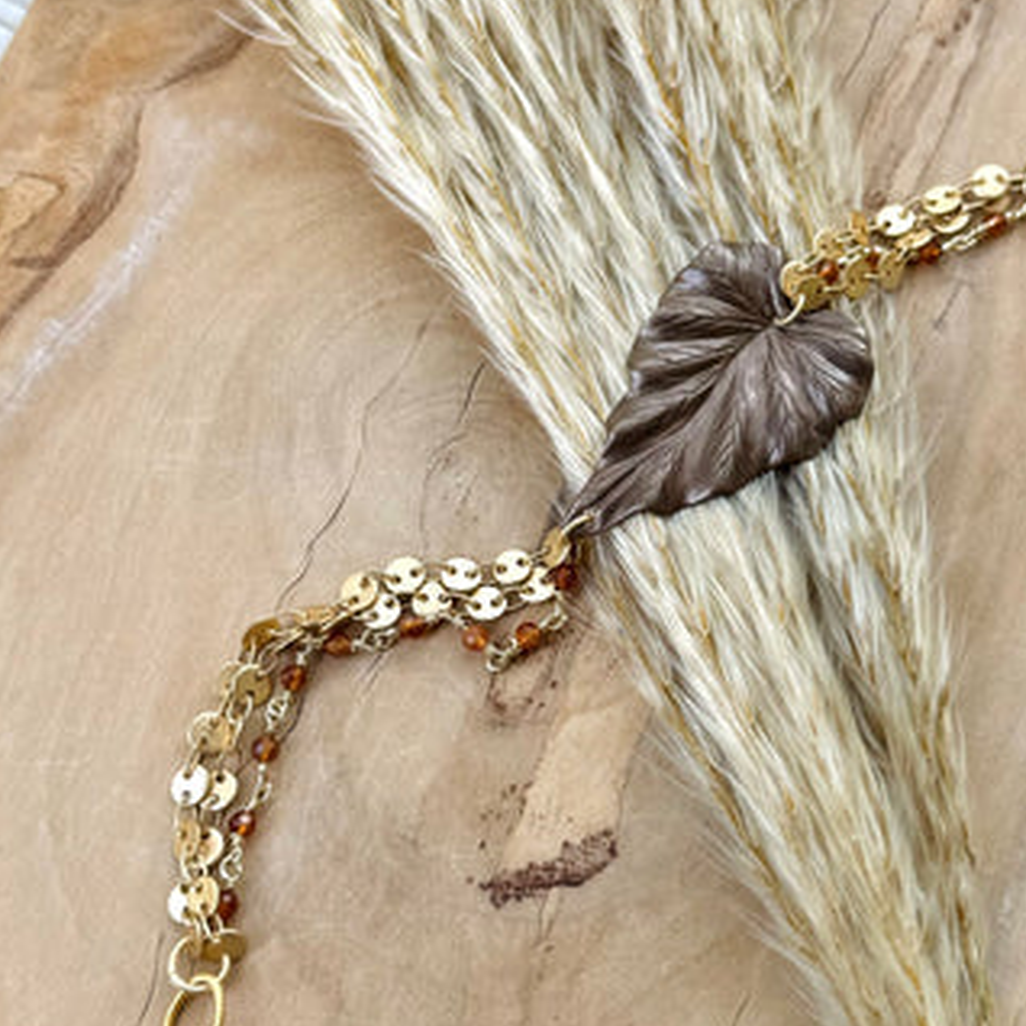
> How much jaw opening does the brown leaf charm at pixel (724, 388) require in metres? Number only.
0.020
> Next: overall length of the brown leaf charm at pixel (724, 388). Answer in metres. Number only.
0.033
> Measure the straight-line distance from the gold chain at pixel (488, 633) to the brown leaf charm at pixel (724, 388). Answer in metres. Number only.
0.033
